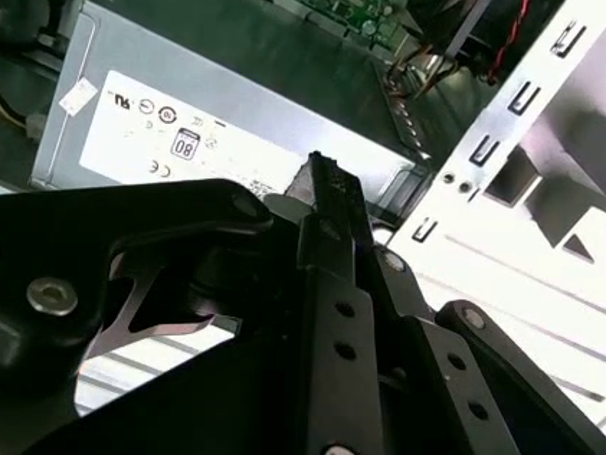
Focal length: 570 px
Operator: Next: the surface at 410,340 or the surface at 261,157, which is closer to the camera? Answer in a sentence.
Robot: That's the surface at 410,340.
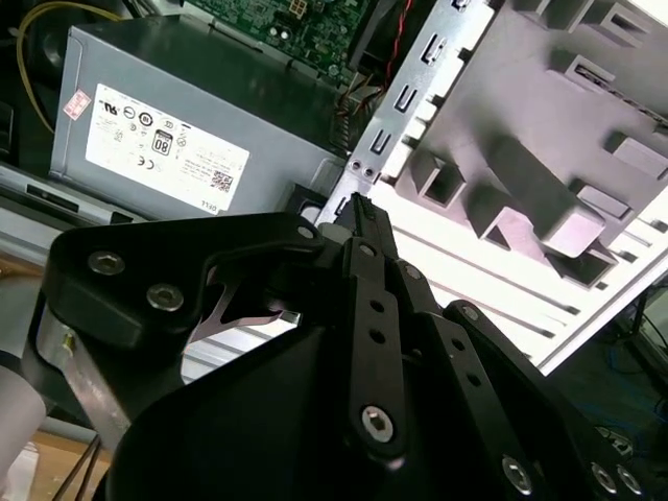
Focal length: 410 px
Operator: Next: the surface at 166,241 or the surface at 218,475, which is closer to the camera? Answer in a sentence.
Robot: That's the surface at 218,475.
